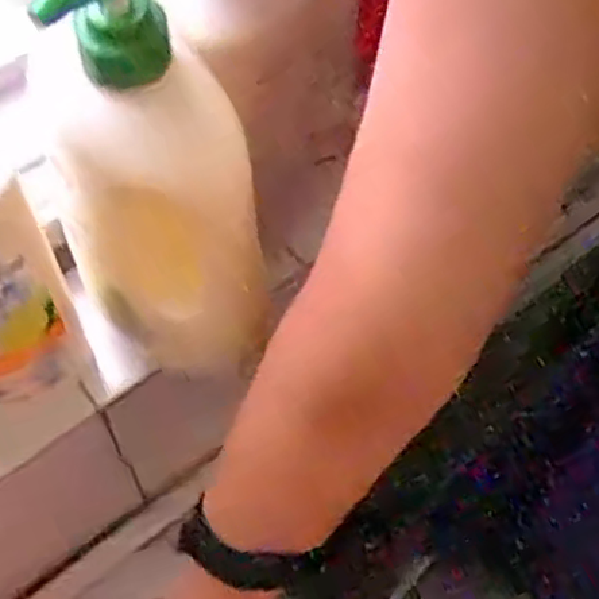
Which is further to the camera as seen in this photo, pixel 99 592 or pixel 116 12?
pixel 99 592

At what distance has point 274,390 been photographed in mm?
374

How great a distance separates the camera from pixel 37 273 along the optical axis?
421mm

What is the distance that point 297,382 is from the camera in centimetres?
37.1

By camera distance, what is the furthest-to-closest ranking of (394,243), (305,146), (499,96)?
(305,146) → (394,243) → (499,96)

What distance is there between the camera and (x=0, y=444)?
1.599ft

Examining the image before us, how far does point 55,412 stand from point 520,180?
0.297 metres

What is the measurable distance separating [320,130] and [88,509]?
1.039 ft

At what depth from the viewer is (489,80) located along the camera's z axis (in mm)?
296

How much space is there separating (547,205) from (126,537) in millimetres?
450

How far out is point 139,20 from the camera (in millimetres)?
334

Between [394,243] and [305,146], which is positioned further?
[305,146]

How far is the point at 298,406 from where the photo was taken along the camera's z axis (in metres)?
0.381

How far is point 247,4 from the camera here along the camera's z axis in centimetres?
40.3

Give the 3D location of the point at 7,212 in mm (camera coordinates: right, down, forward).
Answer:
(-125, -37, 386)

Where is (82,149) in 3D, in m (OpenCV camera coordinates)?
(-0.083, -0.058, 0.347)

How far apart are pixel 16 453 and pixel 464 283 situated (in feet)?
0.924

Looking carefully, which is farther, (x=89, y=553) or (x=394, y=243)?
(x=89, y=553)

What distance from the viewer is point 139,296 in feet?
1.396

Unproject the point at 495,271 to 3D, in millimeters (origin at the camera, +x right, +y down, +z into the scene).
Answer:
(78, -11, 351)

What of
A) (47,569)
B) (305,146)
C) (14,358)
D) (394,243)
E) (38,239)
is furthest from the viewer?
(47,569)

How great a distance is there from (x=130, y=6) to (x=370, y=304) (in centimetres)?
14.1

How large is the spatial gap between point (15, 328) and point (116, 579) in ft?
0.972
